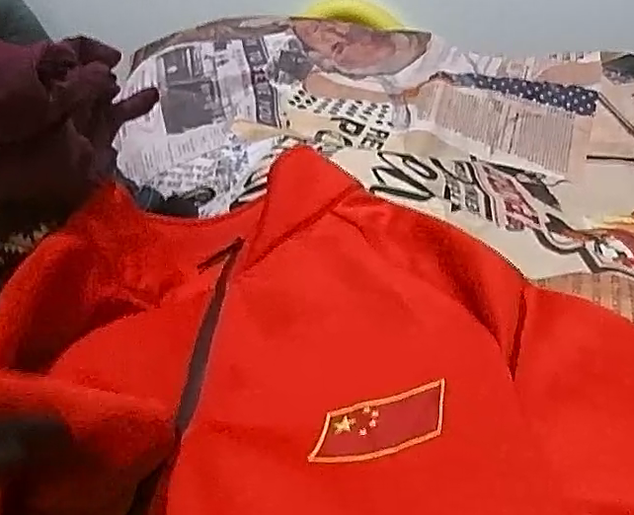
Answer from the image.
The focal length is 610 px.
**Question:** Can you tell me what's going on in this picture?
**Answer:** A bright red jacket with a small flag patch is laid out in front of something covered in a newspaper-style print.

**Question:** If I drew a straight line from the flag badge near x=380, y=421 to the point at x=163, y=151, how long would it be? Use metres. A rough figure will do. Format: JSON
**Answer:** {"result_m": 0.45}

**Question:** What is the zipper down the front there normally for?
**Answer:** It is used to open and close the front of a garment.

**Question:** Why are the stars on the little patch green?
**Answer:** They're yellow, not green.

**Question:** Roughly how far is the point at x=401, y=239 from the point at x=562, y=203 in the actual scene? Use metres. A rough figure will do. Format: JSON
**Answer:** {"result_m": 0.29}

